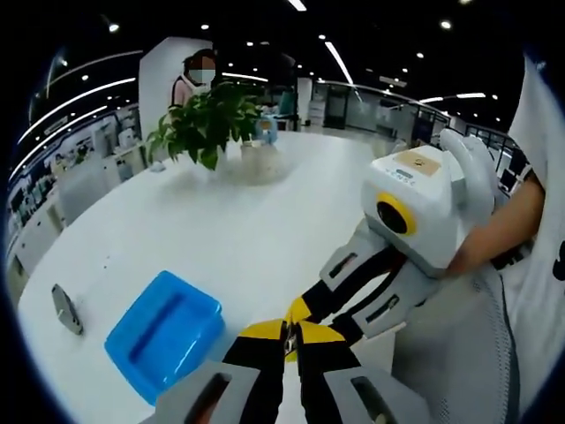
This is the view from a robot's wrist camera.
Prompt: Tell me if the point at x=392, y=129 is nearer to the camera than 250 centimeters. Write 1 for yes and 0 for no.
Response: 0

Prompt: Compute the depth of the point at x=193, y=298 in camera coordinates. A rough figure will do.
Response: It's roughly 23 centimeters from the lens.

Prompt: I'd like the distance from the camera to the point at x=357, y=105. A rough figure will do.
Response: 460 centimeters, roughly.

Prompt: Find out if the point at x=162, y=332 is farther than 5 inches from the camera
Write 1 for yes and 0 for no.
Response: 1

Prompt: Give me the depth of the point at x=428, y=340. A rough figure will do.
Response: The point at x=428, y=340 sits about 20 centimeters away.

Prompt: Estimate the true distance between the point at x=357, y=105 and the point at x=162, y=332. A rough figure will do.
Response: Just about 637 centimeters.

